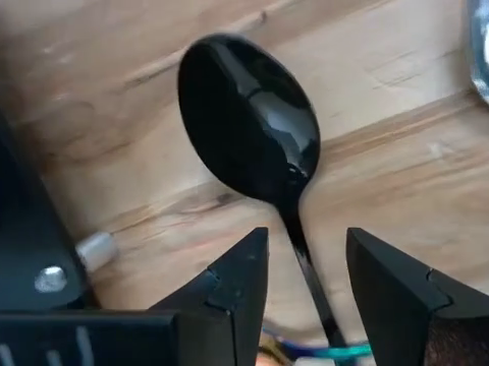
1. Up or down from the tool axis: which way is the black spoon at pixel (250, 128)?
up
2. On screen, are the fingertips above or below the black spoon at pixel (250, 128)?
below
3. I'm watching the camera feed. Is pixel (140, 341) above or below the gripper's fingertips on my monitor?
below
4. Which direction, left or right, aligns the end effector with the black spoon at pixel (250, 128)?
left
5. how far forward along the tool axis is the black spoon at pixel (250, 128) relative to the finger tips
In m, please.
0.01 metres
